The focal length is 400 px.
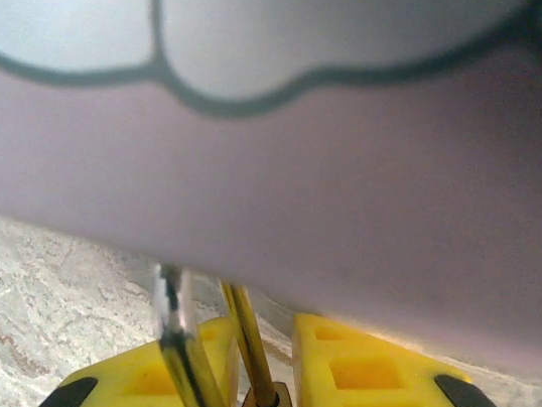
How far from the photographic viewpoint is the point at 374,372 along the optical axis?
72 millimetres

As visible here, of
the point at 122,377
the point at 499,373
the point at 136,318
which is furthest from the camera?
the point at 136,318

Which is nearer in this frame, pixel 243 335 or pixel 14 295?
pixel 243 335

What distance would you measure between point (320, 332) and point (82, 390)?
0.045 m

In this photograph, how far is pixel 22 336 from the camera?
134 millimetres

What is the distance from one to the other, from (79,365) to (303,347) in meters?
0.089

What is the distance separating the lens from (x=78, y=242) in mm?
123

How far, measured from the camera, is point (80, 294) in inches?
4.89

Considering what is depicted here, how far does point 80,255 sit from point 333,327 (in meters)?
0.085

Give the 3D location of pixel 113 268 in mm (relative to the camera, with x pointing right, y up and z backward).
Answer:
(-48, -20, -119)

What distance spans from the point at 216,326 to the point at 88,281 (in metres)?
0.061

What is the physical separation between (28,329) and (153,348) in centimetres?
8.6

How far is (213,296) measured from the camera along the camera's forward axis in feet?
0.352

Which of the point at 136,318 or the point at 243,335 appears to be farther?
the point at 136,318

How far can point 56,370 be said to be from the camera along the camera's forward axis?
129 mm

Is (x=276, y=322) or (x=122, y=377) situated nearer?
(x=122, y=377)

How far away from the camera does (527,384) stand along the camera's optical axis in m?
0.085

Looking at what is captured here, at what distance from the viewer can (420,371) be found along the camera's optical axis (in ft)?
0.218

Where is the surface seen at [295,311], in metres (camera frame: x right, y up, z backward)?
(0.006, -0.026, -0.098)

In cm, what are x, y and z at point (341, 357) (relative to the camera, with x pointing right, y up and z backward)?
(1.2, -2.7, -7.2)

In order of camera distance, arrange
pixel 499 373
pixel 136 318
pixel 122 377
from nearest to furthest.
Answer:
pixel 122 377
pixel 499 373
pixel 136 318

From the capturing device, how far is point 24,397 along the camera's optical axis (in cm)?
13.4
